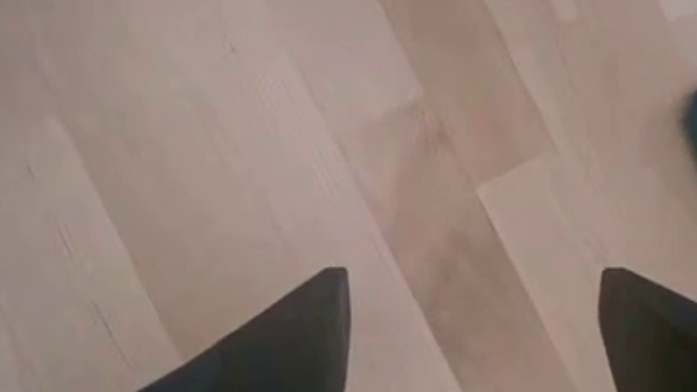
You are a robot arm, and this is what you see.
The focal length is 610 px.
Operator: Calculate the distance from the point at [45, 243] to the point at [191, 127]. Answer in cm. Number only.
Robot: 7.0
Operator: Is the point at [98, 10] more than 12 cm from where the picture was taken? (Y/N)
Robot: Y
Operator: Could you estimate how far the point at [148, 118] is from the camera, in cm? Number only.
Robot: 25.9
